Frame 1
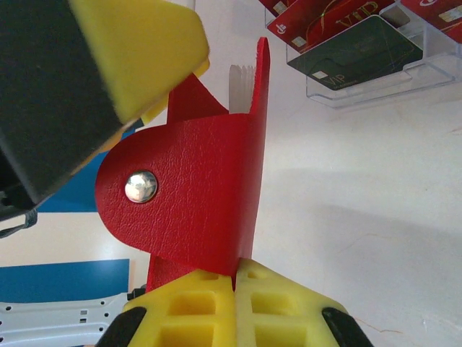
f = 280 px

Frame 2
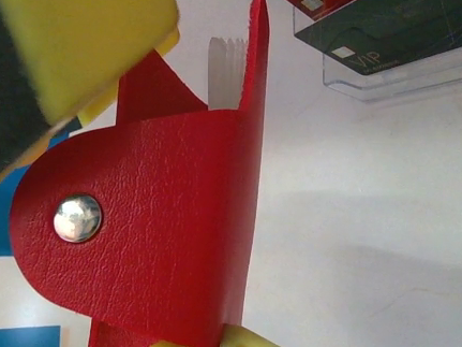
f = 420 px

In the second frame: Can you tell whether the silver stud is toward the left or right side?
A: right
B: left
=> B
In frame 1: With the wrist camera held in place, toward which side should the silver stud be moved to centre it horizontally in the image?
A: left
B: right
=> B
